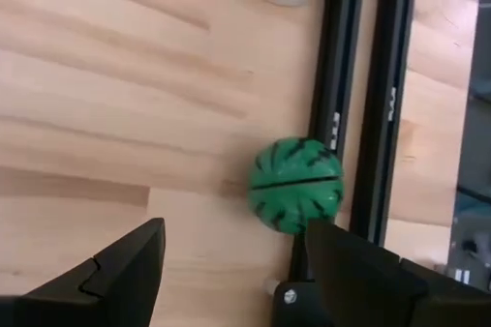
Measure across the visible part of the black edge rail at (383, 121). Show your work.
True size ≈ 2.7 cm
Edges: (364, 119), (399, 123)
Apparent size = √((399 - 364)² + (123 - 119)²) = 35 px
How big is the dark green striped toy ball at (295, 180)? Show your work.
True size ≈ 5.6 cm
Edges: (295, 138), (295, 233)
Apparent size = 233 - 138 = 95 px
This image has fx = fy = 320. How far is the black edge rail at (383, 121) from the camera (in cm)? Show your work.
Distance from the camera = focal length · true size / apparent size = 320 · 2.7 / 35 = 24.7 cm
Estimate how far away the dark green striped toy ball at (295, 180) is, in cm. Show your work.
Distance from the camera = focal length · true size / apparent size = 320 · 5.6 / 95 = 18.9 cm
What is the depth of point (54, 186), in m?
0.183
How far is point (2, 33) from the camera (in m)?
0.173
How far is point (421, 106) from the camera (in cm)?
28.2
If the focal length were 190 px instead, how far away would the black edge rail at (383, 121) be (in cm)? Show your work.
Distance from the camera = focal length · true size / apparent size = 190 · 2.7 / 35 = 14.7 cm
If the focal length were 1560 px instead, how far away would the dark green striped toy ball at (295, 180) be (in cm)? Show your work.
Distance from the camera = focal length · true size / apparent size = 1560 · 5.6 / 95 = 92.0 cm
